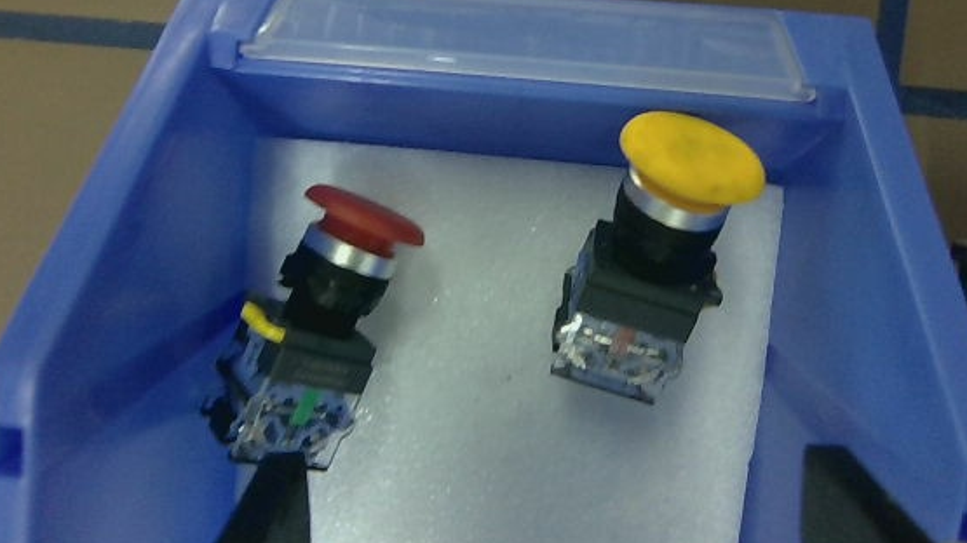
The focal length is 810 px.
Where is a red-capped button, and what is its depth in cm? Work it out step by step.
Location: (363, 223)
Endpoints: (307, 197), (409, 245)
Apparent size = √((409 - 307)² + (245 - 197)²) = 113 px
True size ≈ 3.3 cm
Distance from the camera = focal length × true size / apparent size = 810 × 3.3 / 113 = 23.7 cm
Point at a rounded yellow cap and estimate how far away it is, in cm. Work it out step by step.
Location: (692, 162)
Endpoints: (623, 129), (757, 196)
Apparent size = √((757 - 623)² + (196 - 129)²) = 150 px
True size ≈ 3.7 cm
Distance from the camera = focal length × true size / apparent size = 810 × 3.7 / 150 = 20.0 cm
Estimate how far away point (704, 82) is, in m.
0.222
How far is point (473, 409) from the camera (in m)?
0.269
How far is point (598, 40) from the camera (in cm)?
22.9
